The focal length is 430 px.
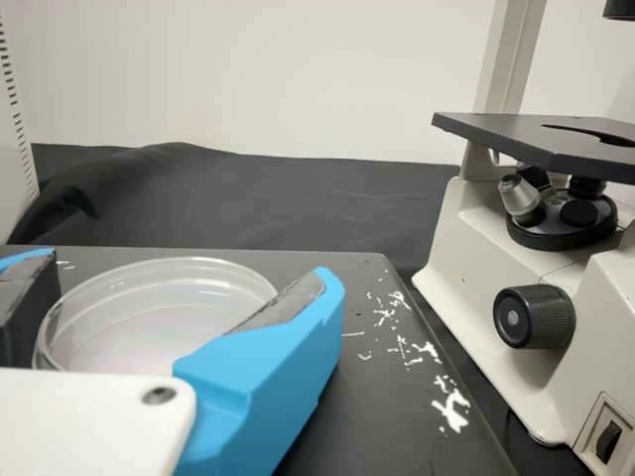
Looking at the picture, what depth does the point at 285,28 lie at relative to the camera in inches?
39.41

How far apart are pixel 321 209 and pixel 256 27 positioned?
0.534 meters

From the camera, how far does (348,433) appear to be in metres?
0.143

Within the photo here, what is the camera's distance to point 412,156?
3.702 ft

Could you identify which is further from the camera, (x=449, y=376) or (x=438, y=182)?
(x=438, y=182)

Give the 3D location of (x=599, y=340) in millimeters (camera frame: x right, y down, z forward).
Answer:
(169, 62, 263)

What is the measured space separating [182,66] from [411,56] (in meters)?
0.544

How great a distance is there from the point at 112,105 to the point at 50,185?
0.561 m

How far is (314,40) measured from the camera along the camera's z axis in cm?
101.2

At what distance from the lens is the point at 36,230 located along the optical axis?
0.508 metres

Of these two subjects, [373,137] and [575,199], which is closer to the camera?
[575,199]

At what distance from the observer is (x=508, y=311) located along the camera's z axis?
30.0cm

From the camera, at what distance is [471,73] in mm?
1048

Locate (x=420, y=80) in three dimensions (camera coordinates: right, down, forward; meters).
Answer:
(0.247, -0.378, 1.051)

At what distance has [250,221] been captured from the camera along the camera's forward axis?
657mm

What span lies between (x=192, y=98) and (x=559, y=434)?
1.020 meters

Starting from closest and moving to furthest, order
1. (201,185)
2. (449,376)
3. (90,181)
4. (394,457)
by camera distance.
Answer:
(394,457), (449,376), (90,181), (201,185)

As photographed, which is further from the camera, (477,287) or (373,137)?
(373,137)

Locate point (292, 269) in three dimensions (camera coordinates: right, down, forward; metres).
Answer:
(-0.014, 0.018, 0.239)

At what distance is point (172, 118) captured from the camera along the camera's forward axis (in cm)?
108.5

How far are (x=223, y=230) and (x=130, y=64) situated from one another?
654mm

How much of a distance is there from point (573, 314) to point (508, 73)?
10.27 inches

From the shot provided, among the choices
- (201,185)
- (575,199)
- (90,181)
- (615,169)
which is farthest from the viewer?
(201,185)
